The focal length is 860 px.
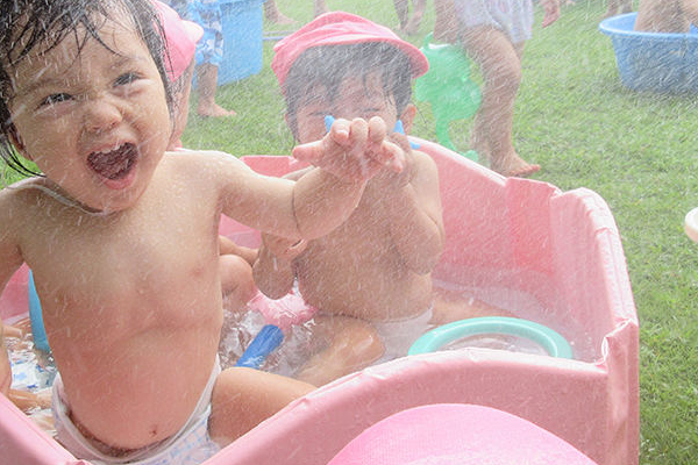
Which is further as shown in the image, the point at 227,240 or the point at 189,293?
the point at 227,240

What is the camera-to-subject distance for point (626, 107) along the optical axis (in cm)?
428

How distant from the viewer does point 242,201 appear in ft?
4.98

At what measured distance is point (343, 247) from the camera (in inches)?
81.6

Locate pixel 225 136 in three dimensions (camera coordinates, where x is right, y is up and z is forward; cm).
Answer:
(-55, 43, 378)

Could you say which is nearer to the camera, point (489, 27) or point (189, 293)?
point (189, 293)

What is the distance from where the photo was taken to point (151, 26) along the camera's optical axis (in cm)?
138

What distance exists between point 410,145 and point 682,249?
1067 millimetres

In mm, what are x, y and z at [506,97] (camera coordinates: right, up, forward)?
(610, 527, 3323)

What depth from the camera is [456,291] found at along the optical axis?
8.18 feet

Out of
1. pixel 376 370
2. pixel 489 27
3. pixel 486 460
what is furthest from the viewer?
pixel 489 27

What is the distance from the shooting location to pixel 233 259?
231 cm

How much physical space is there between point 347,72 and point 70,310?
0.86 meters

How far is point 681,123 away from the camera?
393cm

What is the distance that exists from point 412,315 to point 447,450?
1281 millimetres

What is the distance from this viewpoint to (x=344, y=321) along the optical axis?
211 cm

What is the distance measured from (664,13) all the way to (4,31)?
3.98 metres

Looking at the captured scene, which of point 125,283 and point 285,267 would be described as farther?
point 285,267

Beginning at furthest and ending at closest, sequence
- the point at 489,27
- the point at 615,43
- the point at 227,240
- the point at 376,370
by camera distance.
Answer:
the point at 615,43 → the point at 489,27 → the point at 227,240 → the point at 376,370

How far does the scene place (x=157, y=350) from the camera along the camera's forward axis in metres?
1.47

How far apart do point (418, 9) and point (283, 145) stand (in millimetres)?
2911

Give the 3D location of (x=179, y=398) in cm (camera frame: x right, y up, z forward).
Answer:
(-30, -29, 154)

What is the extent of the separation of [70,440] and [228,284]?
2.46ft
